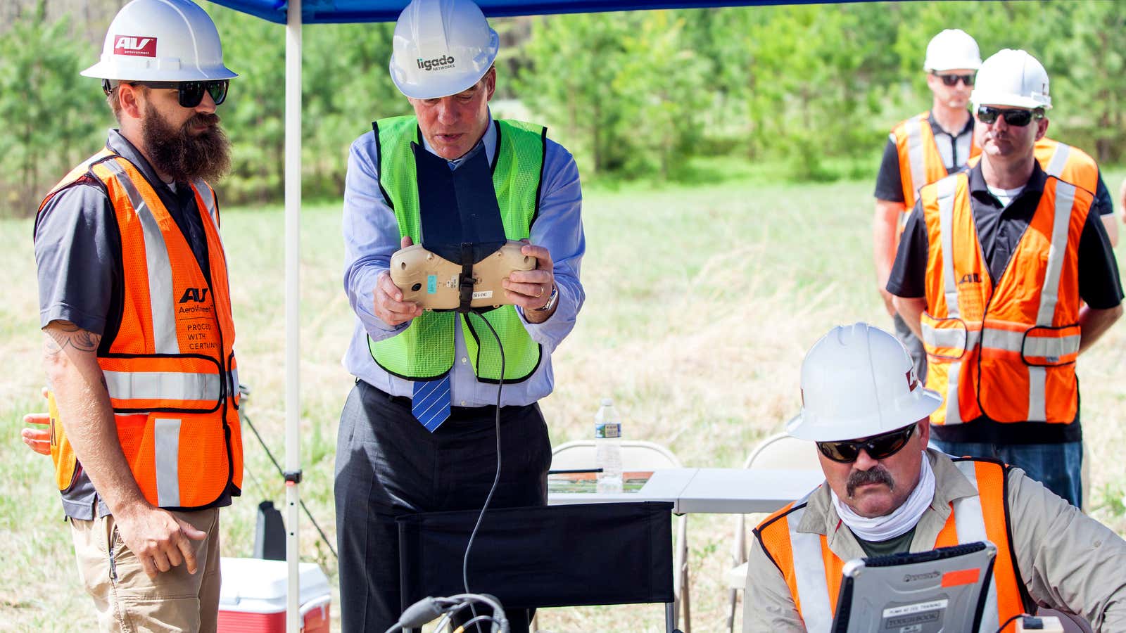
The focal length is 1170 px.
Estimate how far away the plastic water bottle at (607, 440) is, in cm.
455.5
